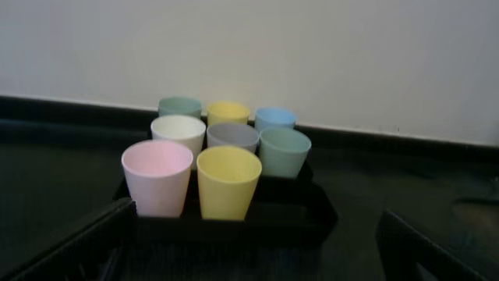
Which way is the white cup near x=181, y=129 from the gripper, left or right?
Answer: Confirmed: left.
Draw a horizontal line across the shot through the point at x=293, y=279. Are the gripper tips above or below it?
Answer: In the shot, the gripper tips are above the point at x=293, y=279.
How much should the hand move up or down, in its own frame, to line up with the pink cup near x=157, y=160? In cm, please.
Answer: The gripper's vertical error to the pink cup near x=157, y=160, expressed in its own frame, is 8.4 cm down.
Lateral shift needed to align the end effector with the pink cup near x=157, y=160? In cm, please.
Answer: It's 11.9 cm to the left.
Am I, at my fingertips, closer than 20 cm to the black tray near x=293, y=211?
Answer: No
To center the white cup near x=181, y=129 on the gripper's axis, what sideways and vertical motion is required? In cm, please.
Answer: To line the gripper up with the white cup near x=181, y=129 in its own frame, it should move 11.2 cm to the left and 8.0 cm down.
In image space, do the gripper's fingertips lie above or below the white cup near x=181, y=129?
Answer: The gripper's fingertips appear below the white cup near x=181, y=129 in the photo.
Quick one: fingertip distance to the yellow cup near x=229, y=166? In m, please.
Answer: I'd put it at 0.222 m.
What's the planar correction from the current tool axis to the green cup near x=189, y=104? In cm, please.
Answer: The alignment correction needed for the green cup near x=189, y=104 in gripper coordinates is 12.2 cm to the left and 7.3 cm down.
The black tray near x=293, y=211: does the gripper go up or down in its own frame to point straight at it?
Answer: In the gripper frame, the vertical direction toward the black tray near x=293, y=211 is down.
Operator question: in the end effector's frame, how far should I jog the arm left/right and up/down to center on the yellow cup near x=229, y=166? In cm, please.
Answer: The gripper should go 3.1 cm to the left and 9.6 cm down.
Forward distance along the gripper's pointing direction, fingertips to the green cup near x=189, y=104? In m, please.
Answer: 0.363 m along the approach axis.
